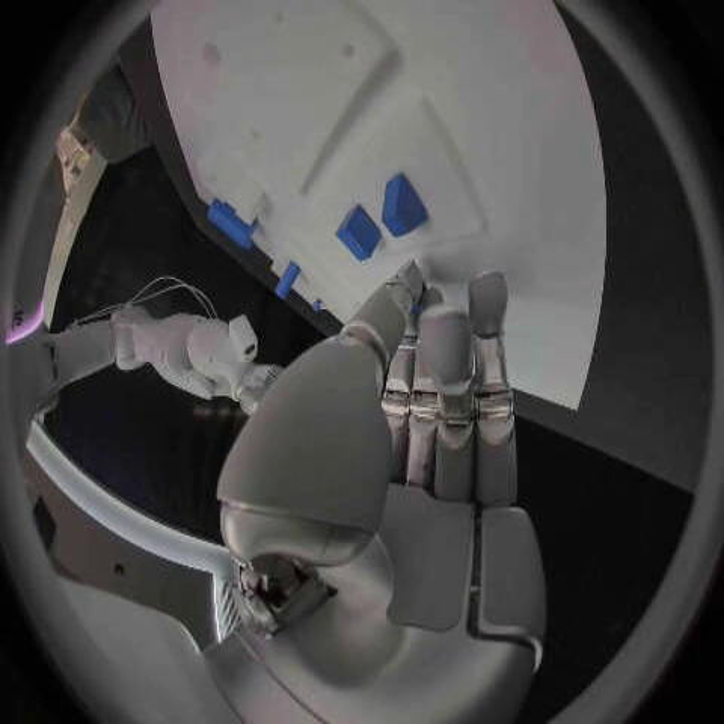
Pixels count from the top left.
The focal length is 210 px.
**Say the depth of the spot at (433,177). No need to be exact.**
Around 7 centimetres

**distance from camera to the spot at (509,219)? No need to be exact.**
Around 7 centimetres

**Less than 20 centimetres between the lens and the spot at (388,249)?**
Yes

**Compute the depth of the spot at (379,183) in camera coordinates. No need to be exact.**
Around 8 centimetres

